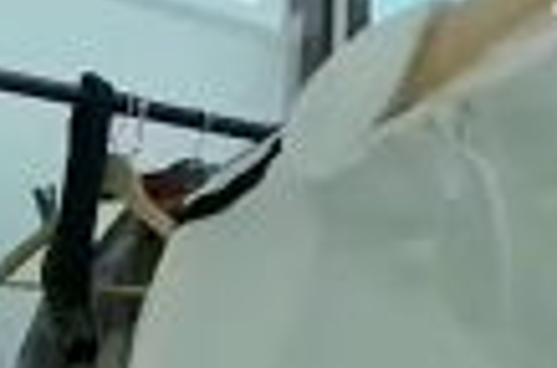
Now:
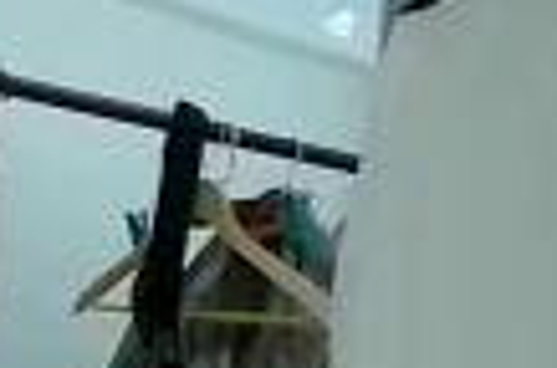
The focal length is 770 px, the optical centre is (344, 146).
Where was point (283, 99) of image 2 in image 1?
[187, 68]
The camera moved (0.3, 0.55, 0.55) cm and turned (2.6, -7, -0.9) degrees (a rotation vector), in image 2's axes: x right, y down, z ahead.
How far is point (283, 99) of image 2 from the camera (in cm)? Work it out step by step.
Match in image 1: (187, 68)
Lens distortion: small
Without the rotation = (187, 68) rotated by (-2.6, 7, 0.9) degrees = (284, 103)
Disparity in y = 103 − 99 = 4 px, too small to triangulate
Depth ≈ 140.6 cm
